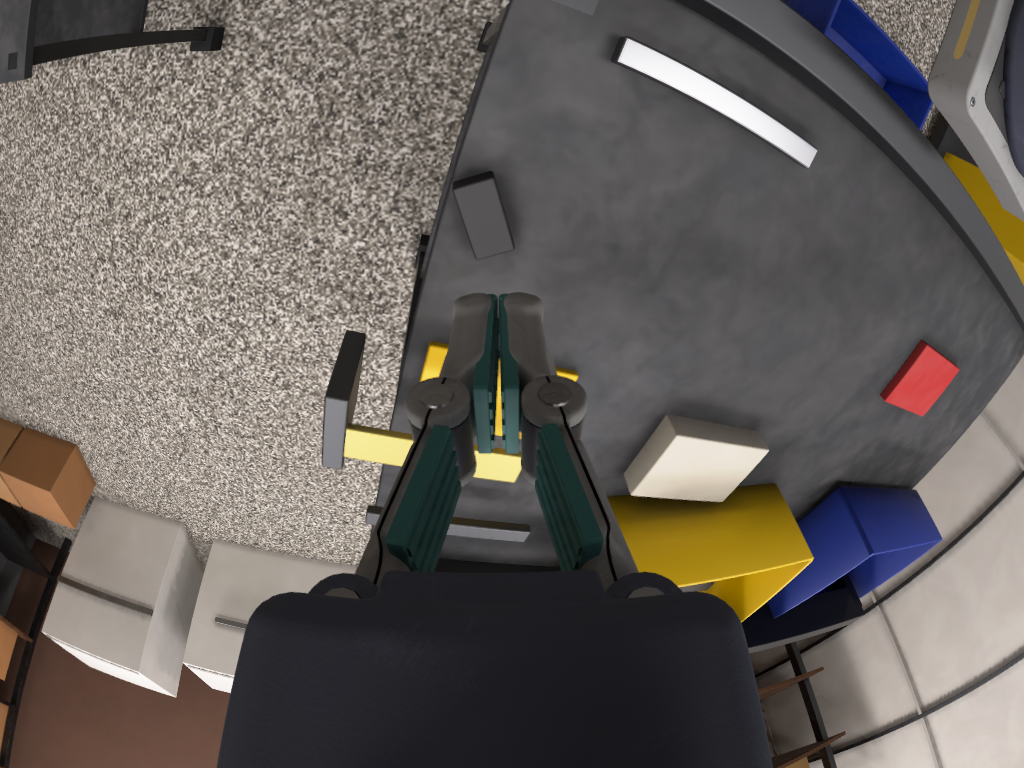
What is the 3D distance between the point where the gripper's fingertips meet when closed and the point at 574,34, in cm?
20.5

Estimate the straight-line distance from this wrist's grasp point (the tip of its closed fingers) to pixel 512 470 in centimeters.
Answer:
20.5

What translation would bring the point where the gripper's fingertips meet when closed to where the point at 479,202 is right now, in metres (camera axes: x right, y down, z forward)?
(-0.015, -0.096, 0.118)

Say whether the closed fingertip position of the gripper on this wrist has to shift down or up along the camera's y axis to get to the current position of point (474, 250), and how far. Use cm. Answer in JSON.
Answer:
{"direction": "up", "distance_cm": 7.2}

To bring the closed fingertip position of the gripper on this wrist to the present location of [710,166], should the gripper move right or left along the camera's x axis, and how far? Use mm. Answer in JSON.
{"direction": "right", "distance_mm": 137}

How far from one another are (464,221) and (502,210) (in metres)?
0.02

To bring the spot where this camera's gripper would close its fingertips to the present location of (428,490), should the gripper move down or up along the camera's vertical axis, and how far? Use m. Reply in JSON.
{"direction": "down", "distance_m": 0.030}

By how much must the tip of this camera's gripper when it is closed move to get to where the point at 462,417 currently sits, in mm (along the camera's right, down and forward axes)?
(-7, 17, -36)

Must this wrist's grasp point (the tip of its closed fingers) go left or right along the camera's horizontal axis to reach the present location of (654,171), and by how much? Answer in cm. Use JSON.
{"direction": "right", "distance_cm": 9.6}

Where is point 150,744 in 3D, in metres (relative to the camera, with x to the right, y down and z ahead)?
(-2.257, 2.250, 1.576)

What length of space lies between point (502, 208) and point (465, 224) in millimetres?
24

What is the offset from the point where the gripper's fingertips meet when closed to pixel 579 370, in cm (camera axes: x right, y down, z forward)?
(5.9, -0.1, 23.2)

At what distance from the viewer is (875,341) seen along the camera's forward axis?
14.99 inches

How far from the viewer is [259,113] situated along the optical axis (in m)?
0.87

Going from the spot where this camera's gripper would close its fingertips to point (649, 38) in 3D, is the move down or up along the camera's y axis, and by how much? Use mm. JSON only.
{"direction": "up", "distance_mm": 193}

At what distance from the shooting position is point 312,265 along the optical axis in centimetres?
115.8

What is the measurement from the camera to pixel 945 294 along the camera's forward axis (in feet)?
1.14

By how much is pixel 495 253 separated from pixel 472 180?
1.91 inches

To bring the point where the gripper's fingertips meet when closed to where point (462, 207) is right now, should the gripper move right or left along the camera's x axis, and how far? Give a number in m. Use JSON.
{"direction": "left", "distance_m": 0.025}

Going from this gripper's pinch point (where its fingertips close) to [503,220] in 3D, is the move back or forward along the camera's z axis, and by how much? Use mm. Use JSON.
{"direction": "forward", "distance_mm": 127}
